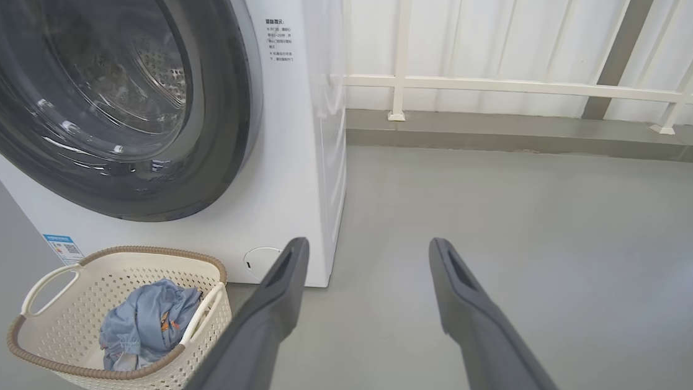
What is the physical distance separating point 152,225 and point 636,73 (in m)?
1.694

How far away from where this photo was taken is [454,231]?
0.785m

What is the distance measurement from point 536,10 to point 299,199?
1121 millimetres

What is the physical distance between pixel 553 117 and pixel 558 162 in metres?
0.330

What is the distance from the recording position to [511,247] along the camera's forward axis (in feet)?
2.406

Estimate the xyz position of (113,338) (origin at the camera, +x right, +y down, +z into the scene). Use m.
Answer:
(-0.337, 0.208, 0.443)

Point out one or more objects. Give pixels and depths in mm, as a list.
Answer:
- basket [56, 346]: 475 mm
- white railing [520, 89]: 1116 mm

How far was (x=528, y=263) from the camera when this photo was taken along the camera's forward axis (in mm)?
686

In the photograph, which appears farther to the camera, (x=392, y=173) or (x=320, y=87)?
(x=392, y=173)

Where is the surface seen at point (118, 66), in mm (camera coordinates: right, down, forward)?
(-326, -184, 440)

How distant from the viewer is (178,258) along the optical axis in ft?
1.810

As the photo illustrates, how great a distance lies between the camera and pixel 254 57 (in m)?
0.359

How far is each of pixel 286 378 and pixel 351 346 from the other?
117 millimetres

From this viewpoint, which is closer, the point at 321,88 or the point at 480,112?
the point at 321,88

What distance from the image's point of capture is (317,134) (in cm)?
44.8

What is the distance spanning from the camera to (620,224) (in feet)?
2.595

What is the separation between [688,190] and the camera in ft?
3.027

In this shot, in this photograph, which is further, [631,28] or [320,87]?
[631,28]
